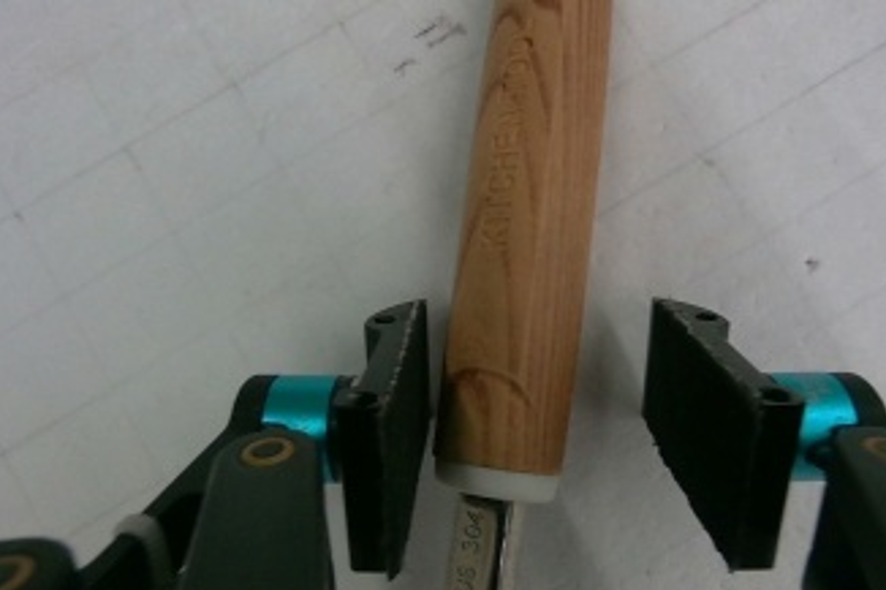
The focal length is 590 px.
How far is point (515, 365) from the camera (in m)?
0.09
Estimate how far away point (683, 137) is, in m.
0.11
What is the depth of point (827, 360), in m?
0.11
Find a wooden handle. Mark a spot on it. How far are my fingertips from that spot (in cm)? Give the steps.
Where the fingertips would meet: at (524, 360), depth ≈ 11.2 cm
Wooden handle: at (523, 256), depth ≈ 8.8 cm
Forward = object depth - fingertip depth = 8.8 - 11.2 = -2.4 cm
Right of the fingertips ≈ -0.2 cm
Down from the fingertips ≈ -1.7 cm
Straight-line distance = √(forward² + right² + down²) = √((-2.4)² + (-0.2)² + (-1.7)²) = 2.9 cm
